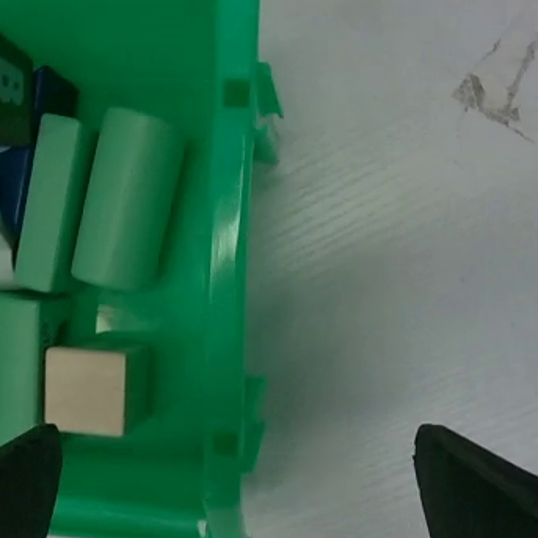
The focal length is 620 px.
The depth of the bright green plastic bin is 7.4 inches.
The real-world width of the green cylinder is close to 1.1 inches.
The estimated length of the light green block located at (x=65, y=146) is 2.3 inches.
